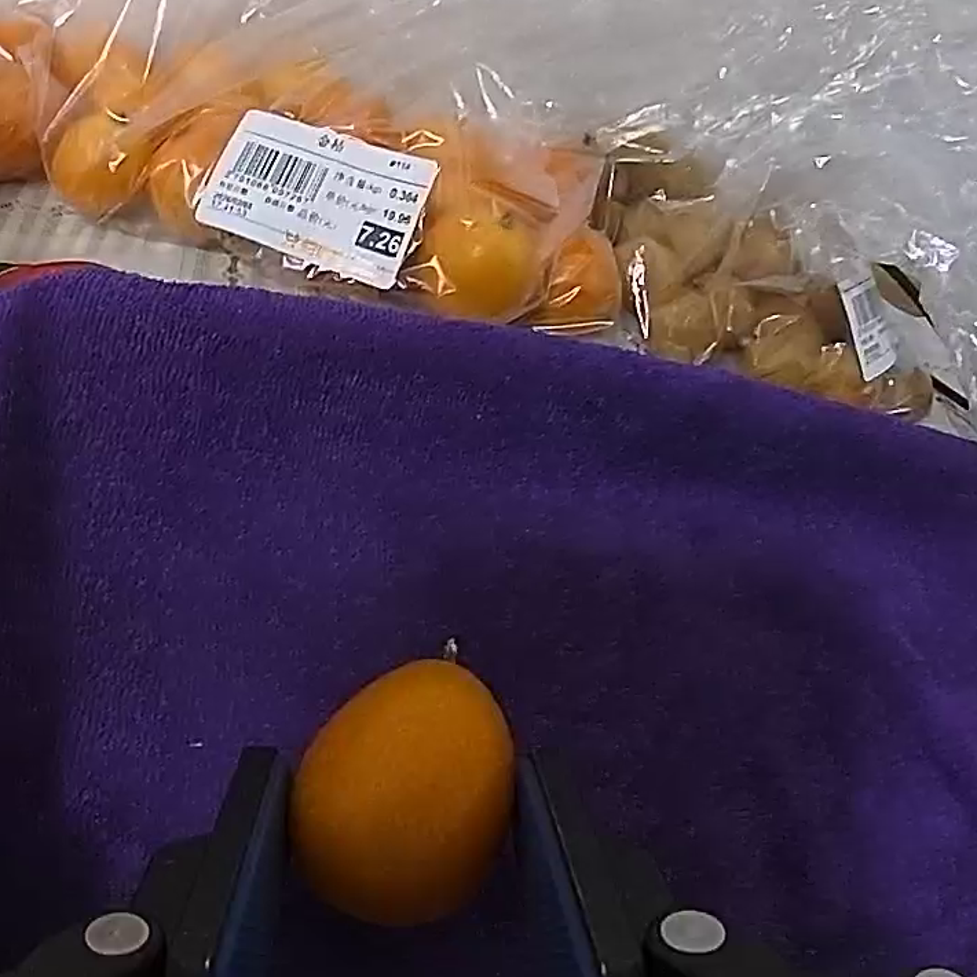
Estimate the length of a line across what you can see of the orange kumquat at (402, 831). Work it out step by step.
Actual size ≈ 3.8 cm
Edges: (402, 663), (402, 925)
Size in the image = 925 − 663 = 262 px
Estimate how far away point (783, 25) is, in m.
0.213
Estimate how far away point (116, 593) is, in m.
0.146
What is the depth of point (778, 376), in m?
0.228
